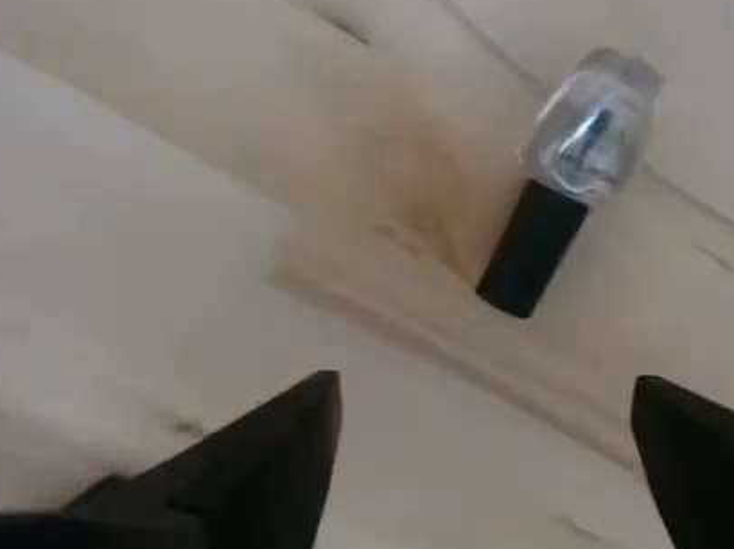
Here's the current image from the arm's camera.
(1) Going 0.02 meters along the direction the fingers point: short of the dark cap near x=533, y=252 still?
Solution: yes
(2) Test item: indicate whether the dark cap near x=533, y=252 is located left or right of the gripper.
Solution: right
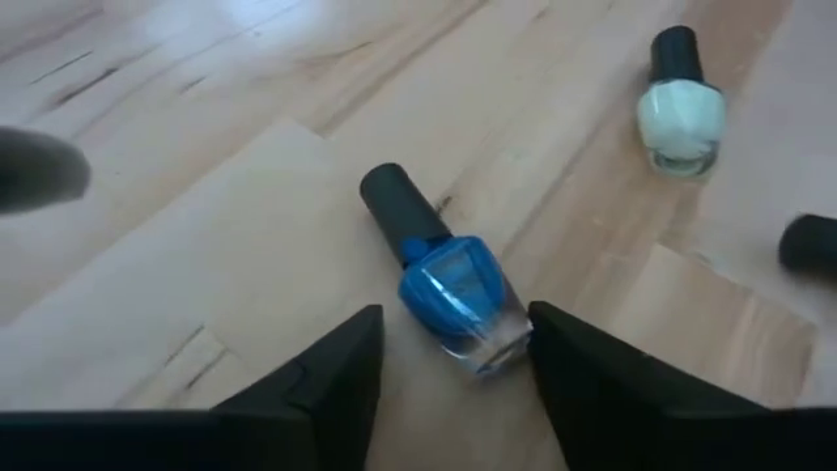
(3) Going 0.097 meters along the direction the fingers point: short of the pale green bottle near x=680, y=111 still?
Solution: no
(4) Test item: indicate whether the pale green bottle near x=680, y=111 is located left or right of the gripper.
Solution: right
